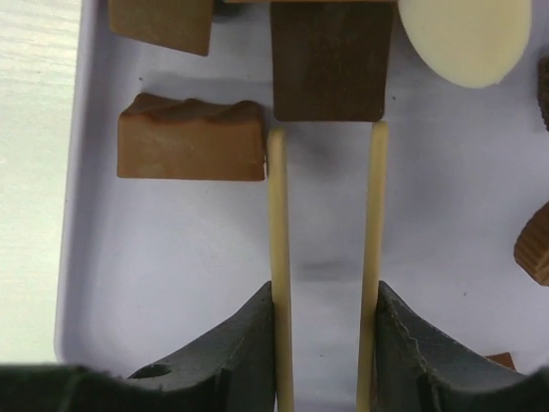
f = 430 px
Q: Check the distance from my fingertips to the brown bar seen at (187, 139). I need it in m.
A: 0.070 m.
